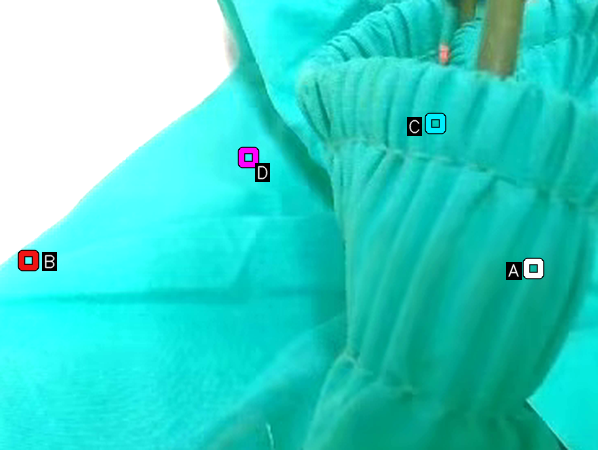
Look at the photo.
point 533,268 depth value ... 59 millimeters
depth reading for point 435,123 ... 61 millimeters
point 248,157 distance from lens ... 149 millimeters
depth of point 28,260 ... 154 millimeters
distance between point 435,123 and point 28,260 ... 121 millimeters
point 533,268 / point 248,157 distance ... 98 millimeters
